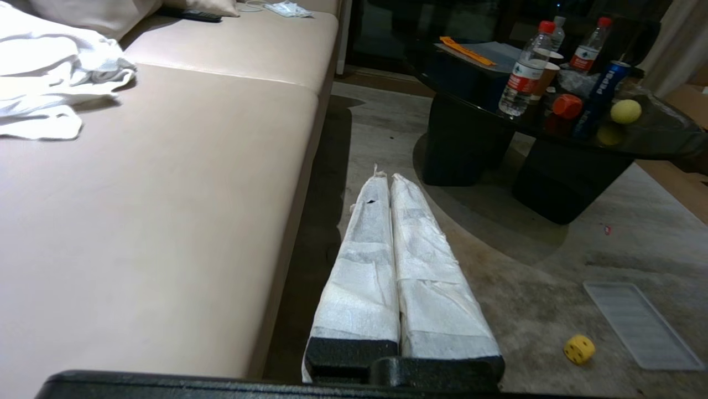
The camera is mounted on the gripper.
(1) How far is the yellow die located at (579,349) to the red die located at (567,105)? (in meters)
Solution: 0.615
(2) How far do you reckon the point at (482,267) is from the point at (345,107)? (in meters)
Solution: 1.114
(3) Can you tell if the tennis ball located at (625,111) is more than 1.5 m away from the camera?
Solution: no
